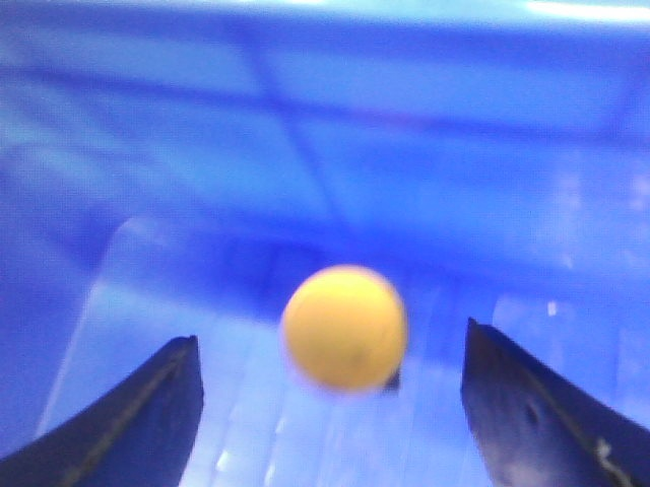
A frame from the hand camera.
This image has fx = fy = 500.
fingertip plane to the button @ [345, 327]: 2.1 centimetres.
